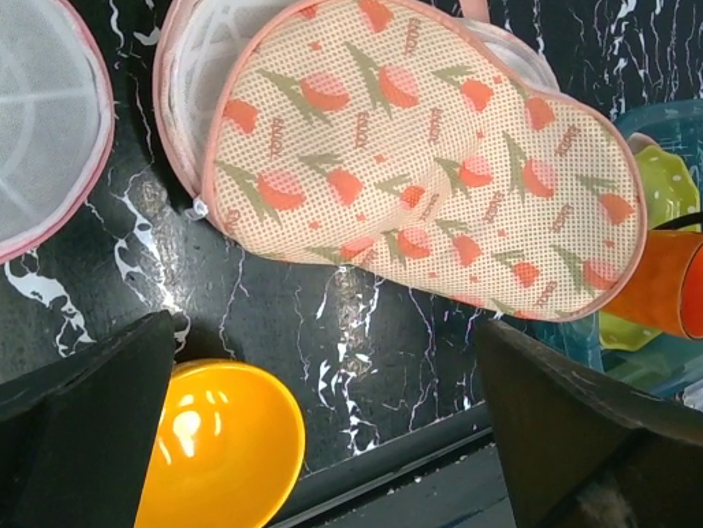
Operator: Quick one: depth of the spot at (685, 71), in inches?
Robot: 22.5 inches.
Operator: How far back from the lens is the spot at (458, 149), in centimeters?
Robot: 34.3 centimeters.
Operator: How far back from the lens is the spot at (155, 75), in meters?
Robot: 0.265 meters.
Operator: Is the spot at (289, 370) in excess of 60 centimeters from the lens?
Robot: No.
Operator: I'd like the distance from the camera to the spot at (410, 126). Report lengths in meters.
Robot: 0.327 meters.
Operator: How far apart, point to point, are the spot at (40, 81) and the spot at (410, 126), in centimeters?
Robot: 20.4 centimeters.
